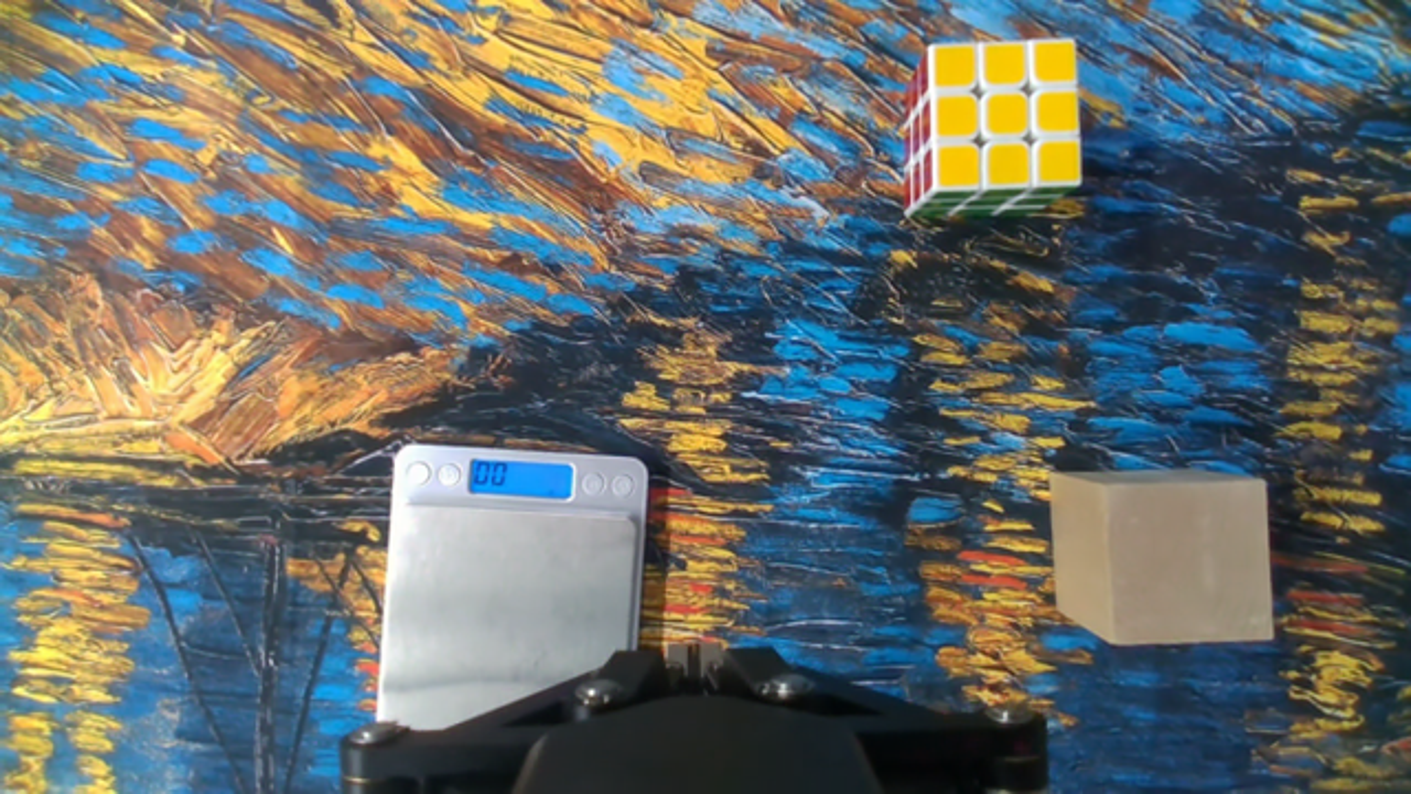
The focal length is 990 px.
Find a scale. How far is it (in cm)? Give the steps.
Location: (512, 607)
Edge pixels: (385, 583), (641, 601)
Apparent size = sqrt((641 - 385)**2 + (601 - 583)**2) = 257 px
True size ~ 10.4 cm
Distance = focal length * true size / apparent size = 990 * 10.4 / 257 = 40.1 cm
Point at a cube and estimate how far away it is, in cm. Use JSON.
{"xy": [993, 91], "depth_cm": 37.1}
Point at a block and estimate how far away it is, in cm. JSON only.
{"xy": [1162, 576], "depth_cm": 36.0}
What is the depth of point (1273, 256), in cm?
42.3
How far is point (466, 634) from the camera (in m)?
0.407
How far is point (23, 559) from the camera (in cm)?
42.3
